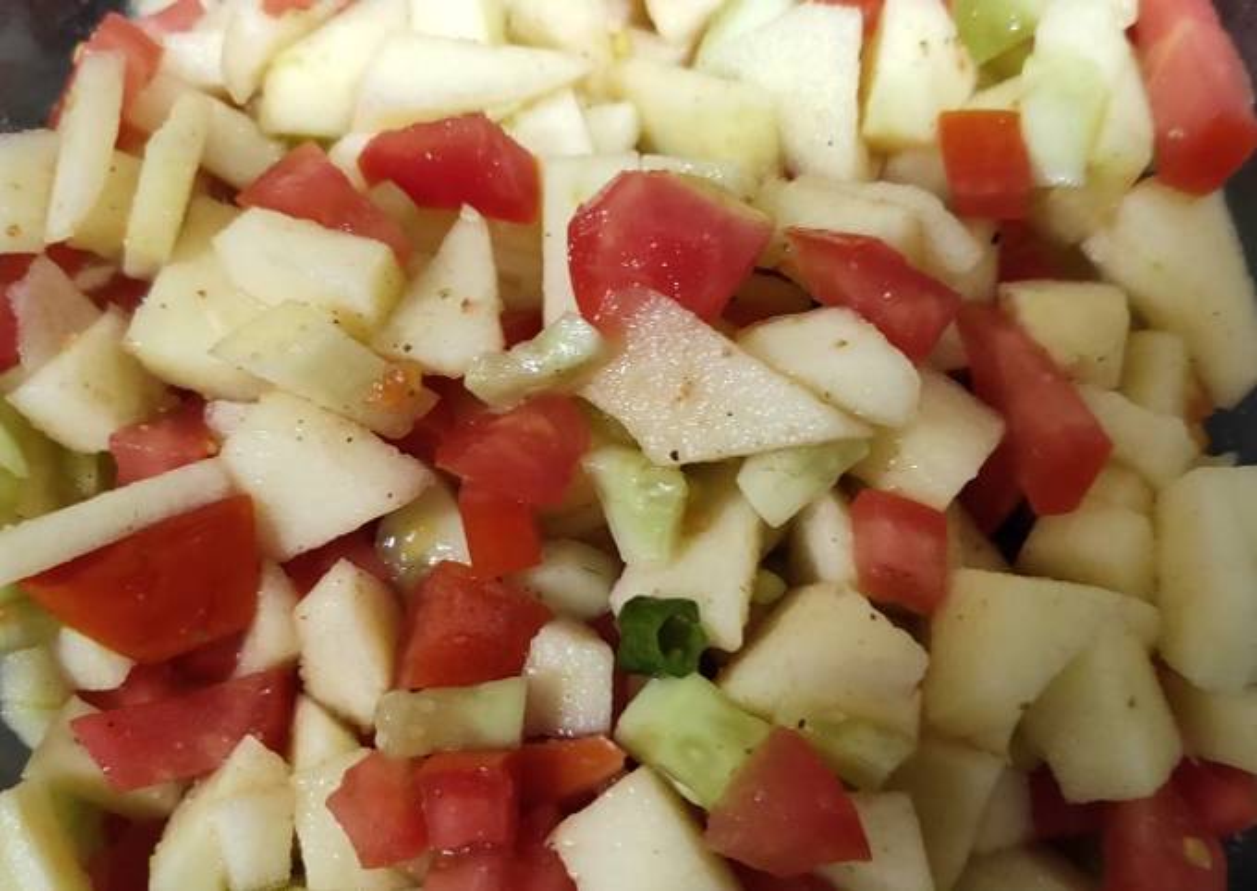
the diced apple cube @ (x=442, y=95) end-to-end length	1.1 inches
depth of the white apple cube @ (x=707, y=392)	8.4 inches
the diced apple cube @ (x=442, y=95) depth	9.5 inches
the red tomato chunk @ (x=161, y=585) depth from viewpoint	8.6 inches
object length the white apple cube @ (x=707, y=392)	1.1 inches
